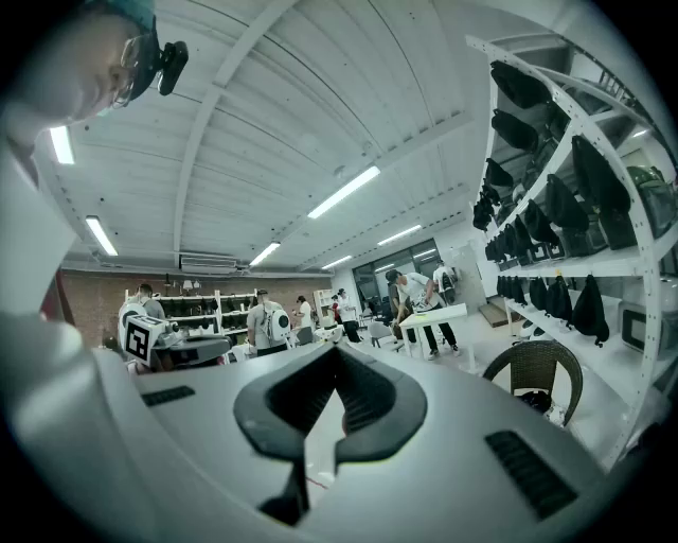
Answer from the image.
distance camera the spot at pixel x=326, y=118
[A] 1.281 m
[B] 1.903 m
[A] 1.281 m
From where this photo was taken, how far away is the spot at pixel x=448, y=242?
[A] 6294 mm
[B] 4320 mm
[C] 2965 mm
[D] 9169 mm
[B] 4320 mm
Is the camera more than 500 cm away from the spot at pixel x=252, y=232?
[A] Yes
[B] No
[B] No
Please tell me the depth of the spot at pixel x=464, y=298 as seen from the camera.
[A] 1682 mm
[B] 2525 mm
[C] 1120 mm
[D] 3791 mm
[D] 3791 mm
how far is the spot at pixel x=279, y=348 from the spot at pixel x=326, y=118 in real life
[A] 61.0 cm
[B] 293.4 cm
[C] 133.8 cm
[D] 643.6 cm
[B] 293.4 cm
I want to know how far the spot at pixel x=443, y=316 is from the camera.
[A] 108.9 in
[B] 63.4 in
[B] 63.4 in
